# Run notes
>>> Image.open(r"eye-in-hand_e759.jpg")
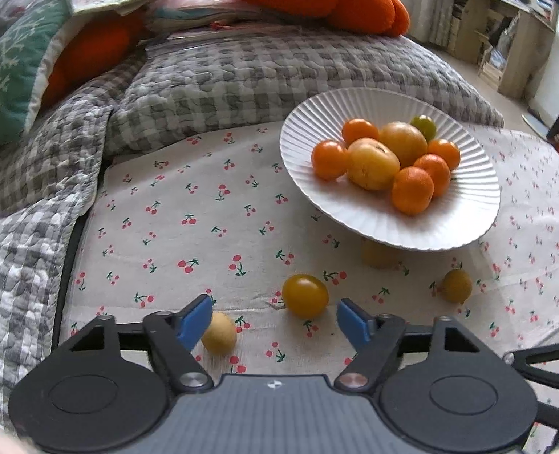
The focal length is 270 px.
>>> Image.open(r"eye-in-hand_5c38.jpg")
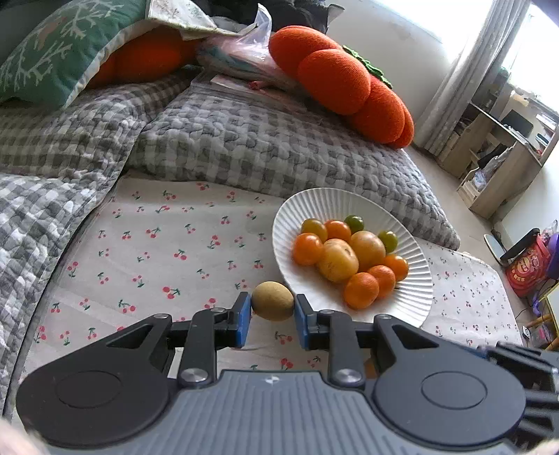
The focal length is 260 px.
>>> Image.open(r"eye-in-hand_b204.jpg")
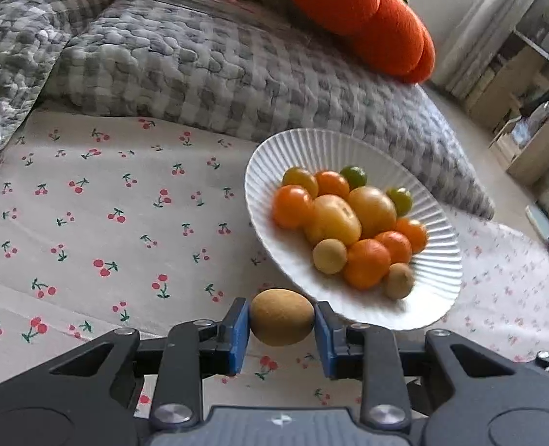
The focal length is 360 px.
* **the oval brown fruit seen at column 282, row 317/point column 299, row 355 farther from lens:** point column 299, row 355
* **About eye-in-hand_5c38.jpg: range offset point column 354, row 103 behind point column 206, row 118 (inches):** 2.0
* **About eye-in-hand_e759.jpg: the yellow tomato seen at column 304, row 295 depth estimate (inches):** 6.6
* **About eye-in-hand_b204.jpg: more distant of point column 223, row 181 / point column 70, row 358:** point column 223, row 181
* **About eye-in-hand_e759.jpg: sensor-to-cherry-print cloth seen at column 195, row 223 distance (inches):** 9.1
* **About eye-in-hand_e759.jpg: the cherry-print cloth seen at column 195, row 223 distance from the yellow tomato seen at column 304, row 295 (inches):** 4.7
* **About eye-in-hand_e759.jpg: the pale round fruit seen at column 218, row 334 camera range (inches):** 6.2
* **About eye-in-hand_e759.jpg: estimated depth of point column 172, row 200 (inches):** 9.6
